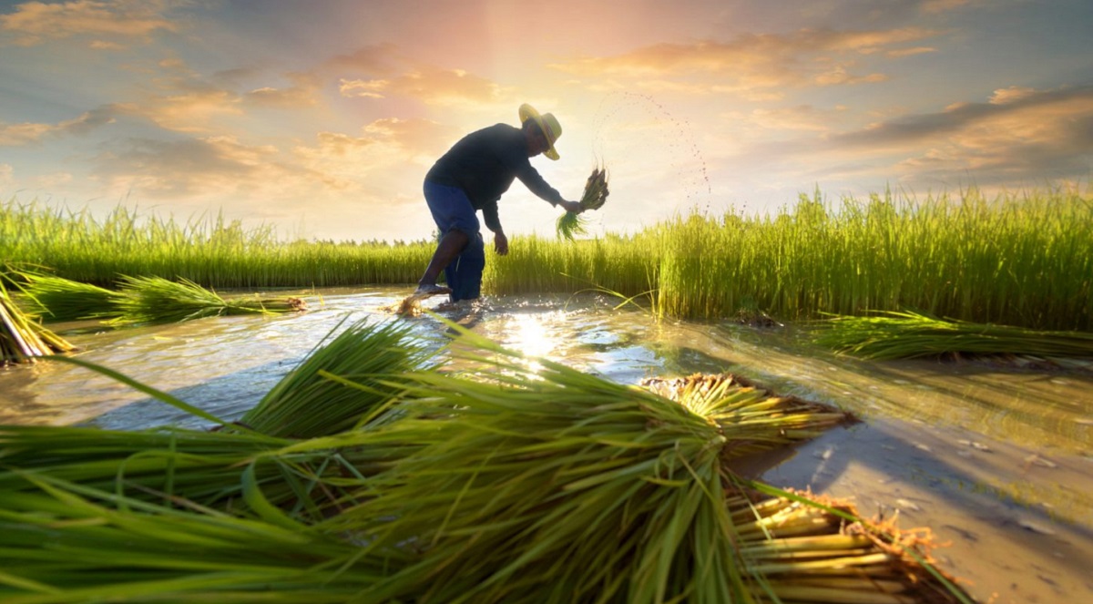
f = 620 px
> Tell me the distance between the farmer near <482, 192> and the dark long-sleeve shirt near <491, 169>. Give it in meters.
roughly 0.17 m
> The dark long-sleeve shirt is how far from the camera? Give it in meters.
roughly 4.18 m
